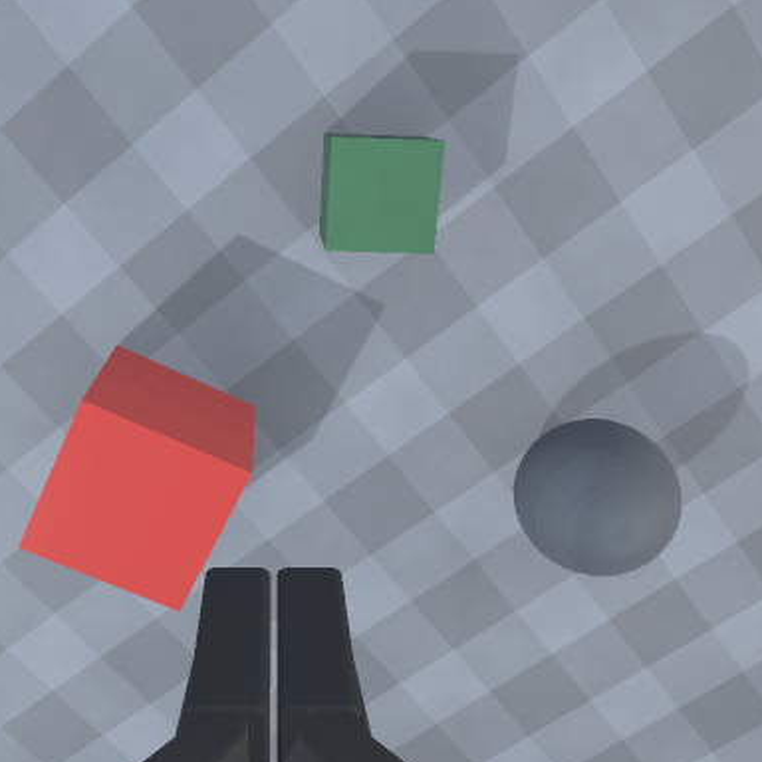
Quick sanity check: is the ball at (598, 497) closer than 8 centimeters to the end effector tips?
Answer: No
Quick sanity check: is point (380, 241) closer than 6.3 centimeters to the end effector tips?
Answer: No
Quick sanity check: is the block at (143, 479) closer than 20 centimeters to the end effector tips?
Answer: Yes
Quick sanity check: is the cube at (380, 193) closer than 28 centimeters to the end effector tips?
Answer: Yes
